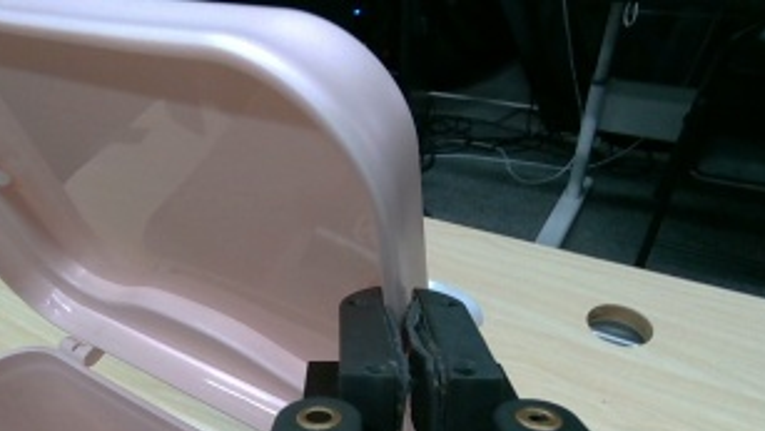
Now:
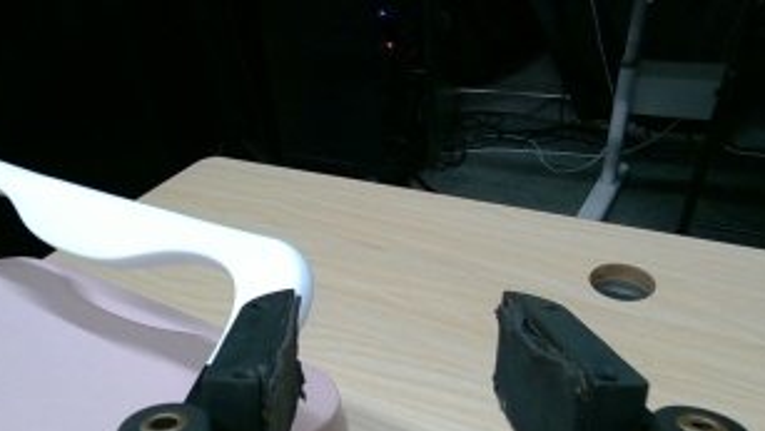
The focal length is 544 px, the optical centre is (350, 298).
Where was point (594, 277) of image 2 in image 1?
[590, 318]
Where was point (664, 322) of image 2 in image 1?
[663, 371]
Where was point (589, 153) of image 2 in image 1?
[554, 165]
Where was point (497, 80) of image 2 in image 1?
[467, 87]
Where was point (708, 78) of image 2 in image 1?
[675, 102]
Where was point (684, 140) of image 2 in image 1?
[644, 158]
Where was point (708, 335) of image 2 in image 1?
[708, 386]
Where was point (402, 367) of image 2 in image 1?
hidden
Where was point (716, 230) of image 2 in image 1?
[673, 248]
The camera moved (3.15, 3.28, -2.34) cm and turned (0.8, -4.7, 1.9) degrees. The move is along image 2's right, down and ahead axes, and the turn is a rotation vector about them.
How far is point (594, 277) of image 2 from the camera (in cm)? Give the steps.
In image 1: (590, 318)
Lens distortion: small
Without the rotation = (590, 318) rotated by (-0.8, 4.7, -1.9) degrees = (646, 318)
Disparity in x = 646 − 594 = 52 px
Pixels from centre = 646 − 350 = 296 px
Depth = (focal length × move right − pixels from centre × move ahead) ÷ disparity = (544 × 3.15 − 296 × (-2.34)) ÷ 52 = (1713.6 − (-692.64)) ÷ 52 = 2406.24 ÷ 52 = 46.3 cm
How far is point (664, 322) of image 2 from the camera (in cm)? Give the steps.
In image 1: (663, 371)
Lens distortion: small
Without the rotation = (663, 371) rotated by (-0.8, 4.7, -1.9) degrees = (729, 371)
Disparity in x = 729 − 664 = 65 px
Pixels from centre = 729 − 350 = 379 px
Depth = (focal length × move right − pixels from centre × move ahead) ÷ disparity = (544 × 3.15 − 379 × (-2.34)) ÷ 65 = (1713.6 − (-886.86)) ÷ 65 = 2600.46 ÷ 65 = 40.0 cm
